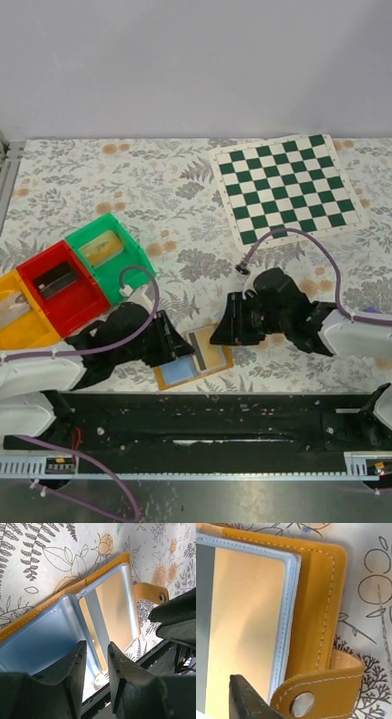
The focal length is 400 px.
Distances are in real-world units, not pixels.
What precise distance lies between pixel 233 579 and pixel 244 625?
0.80 inches

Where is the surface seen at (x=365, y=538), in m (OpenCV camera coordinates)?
(0.024, -0.029, 0.151)

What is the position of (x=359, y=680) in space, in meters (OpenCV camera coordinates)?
(0.024, 0.022, 0.155)

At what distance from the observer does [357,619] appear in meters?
0.158

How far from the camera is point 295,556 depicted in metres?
0.150

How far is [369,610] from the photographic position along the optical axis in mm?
155

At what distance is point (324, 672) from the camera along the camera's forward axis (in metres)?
0.143

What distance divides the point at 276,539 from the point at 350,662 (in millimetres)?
57

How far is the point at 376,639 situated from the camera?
156 mm

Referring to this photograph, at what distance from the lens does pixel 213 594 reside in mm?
174

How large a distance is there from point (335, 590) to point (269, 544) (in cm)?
3.3

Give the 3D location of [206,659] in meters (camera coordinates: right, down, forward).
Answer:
(-0.042, 0.018, 0.186)

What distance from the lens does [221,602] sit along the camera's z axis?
17.3 centimetres

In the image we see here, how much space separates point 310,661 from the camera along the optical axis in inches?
6.37

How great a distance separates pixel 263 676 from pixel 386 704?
1.94 inches

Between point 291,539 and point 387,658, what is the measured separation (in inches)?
2.29

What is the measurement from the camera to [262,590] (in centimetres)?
15.9

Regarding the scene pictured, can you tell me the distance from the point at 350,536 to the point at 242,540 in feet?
0.152
